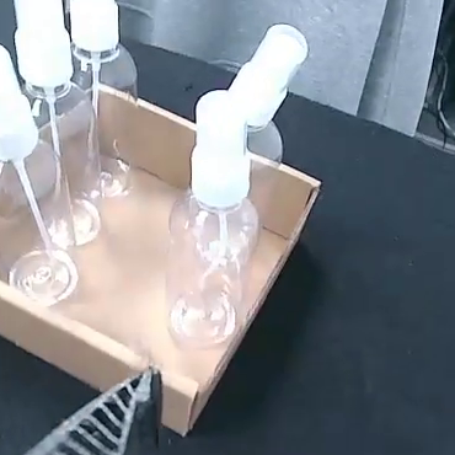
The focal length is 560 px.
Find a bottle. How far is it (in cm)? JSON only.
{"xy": [215, 226], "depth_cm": 23.6}
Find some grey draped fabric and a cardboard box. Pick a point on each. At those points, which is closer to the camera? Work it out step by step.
Grey draped fabric: pixel (368, 64), depth ≈ 57.4 cm
Cardboard box: pixel (100, 335), depth ≈ 23.6 cm
Comparison: 23.6 < 57.4
Closer to the camera: cardboard box
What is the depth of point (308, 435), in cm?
27.0
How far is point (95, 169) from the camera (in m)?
0.314
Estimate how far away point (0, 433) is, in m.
0.262
